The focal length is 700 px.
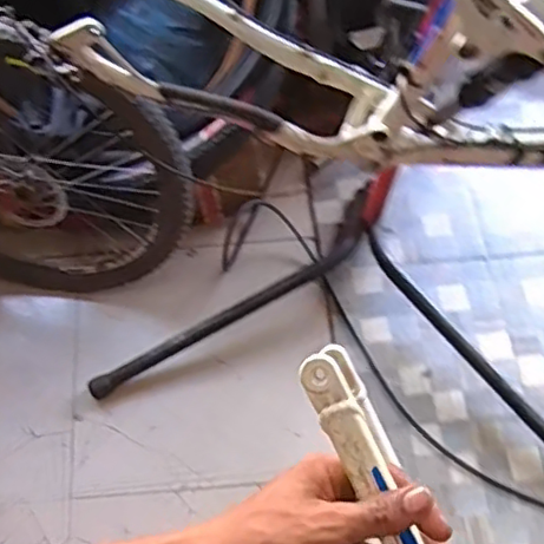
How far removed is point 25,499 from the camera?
136.9 cm

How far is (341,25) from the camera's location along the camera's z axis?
5.349 feet

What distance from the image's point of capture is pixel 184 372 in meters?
1.489

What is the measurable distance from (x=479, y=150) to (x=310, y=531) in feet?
2.022

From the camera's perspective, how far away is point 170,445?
146.7 cm

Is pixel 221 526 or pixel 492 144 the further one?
pixel 492 144

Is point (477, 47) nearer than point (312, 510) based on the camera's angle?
No

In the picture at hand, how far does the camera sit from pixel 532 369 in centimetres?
153.8

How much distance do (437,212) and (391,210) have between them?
128 mm

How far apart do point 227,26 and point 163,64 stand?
49.3 centimetres

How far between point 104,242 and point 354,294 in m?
0.586

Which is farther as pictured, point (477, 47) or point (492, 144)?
point (492, 144)

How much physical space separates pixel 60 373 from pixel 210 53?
751 mm

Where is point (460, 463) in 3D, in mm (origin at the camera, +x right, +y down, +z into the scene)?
(390, 402, 1449)

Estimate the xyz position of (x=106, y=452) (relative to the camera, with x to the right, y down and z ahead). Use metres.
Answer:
(-0.350, 0.383, 1.425)

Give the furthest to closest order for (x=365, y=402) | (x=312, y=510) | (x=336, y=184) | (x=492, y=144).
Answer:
(x=336, y=184)
(x=492, y=144)
(x=365, y=402)
(x=312, y=510)

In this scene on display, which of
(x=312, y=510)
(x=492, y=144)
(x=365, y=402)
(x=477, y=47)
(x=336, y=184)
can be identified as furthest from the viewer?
(x=336, y=184)

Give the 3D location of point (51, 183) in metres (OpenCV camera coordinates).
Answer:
(-0.433, -0.169, 1.348)

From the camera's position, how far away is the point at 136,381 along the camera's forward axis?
1.469m

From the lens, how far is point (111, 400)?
1.458 m

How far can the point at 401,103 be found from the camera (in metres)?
0.854

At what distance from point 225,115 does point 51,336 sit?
856 millimetres

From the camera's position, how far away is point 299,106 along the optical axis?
1605 mm
